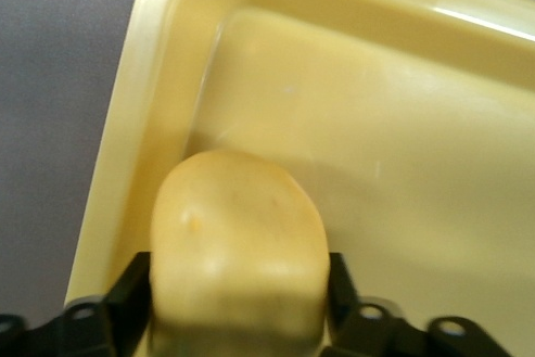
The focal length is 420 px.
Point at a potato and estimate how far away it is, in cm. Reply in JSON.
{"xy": [239, 279], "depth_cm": 12.7}
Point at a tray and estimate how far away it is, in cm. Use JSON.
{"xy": [432, 102], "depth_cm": 17.1}
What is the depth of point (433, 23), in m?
0.15
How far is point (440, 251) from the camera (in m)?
0.18
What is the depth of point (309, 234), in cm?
14.0
